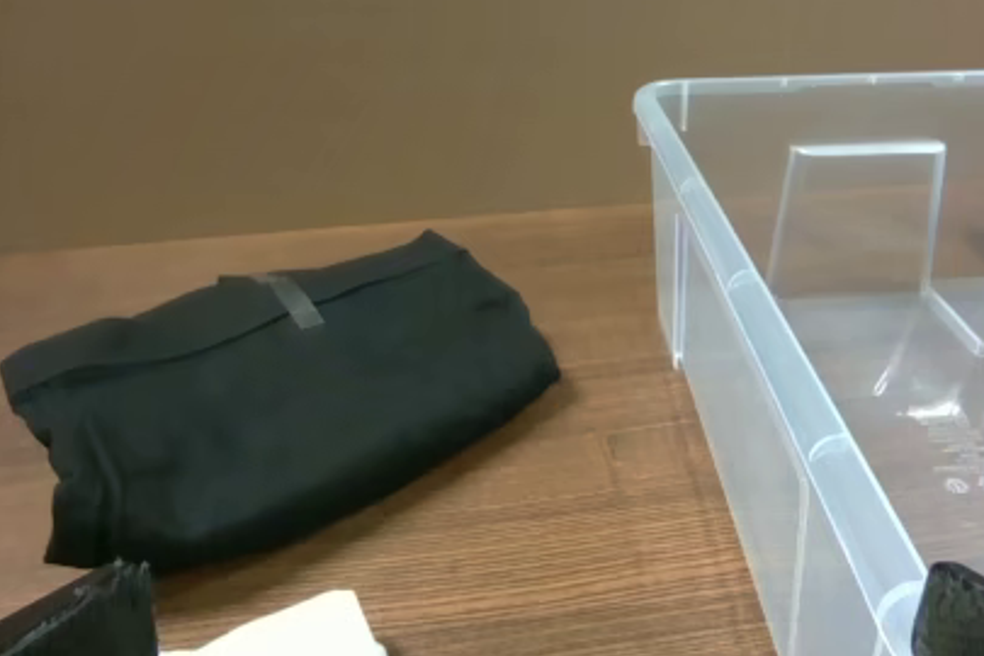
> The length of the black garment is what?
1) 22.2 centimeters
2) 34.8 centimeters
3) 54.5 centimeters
1) 22.2 centimeters
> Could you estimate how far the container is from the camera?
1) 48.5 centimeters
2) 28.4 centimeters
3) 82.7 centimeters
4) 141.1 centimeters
1) 48.5 centimeters
